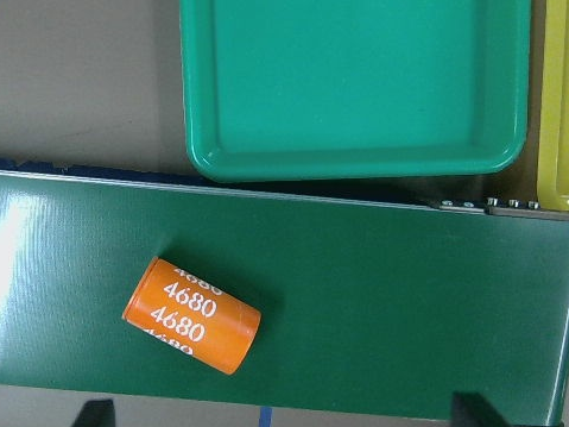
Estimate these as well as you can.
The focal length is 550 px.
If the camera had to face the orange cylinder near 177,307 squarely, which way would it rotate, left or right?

Left

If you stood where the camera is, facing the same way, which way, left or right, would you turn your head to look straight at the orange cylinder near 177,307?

Left

